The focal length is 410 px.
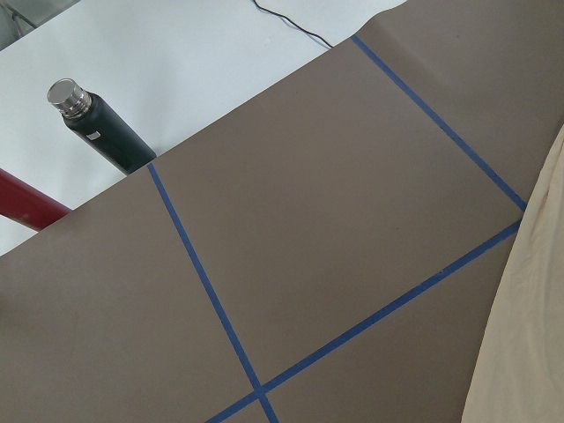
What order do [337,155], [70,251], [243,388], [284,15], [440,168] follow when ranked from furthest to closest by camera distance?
[284,15]
[70,251]
[337,155]
[440,168]
[243,388]

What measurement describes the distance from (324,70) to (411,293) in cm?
38.1

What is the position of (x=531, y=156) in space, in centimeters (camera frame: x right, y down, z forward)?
(32.8, -7.6, 53.8)

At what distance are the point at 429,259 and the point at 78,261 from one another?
513mm

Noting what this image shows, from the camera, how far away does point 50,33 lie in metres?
1.04

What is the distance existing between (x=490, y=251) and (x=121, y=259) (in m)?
0.51

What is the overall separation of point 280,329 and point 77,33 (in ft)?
3.03

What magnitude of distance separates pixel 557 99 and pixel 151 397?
67.4 cm

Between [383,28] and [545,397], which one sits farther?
[383,28]

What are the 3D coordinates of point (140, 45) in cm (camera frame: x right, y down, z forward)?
(-32.9, -39.1, 94.9)

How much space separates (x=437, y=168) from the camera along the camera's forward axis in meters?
0.56

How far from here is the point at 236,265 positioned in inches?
22.49

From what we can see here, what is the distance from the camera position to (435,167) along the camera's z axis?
1.843 ft

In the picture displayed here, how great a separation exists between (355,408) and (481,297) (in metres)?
0.20

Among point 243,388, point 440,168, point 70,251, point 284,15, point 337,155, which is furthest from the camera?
point 284,15

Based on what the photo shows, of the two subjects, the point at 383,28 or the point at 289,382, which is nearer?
the point at 289,382

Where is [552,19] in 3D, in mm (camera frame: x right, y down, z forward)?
(406, -292, 611)

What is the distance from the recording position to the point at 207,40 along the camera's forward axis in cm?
90.6

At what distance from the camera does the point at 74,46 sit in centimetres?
100.2

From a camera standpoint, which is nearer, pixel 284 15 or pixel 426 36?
pixel 426 36

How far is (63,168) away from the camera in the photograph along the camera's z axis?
856 millimetres

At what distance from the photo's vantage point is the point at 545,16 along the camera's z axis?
617 mm

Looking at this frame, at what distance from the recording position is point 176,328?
555 mm
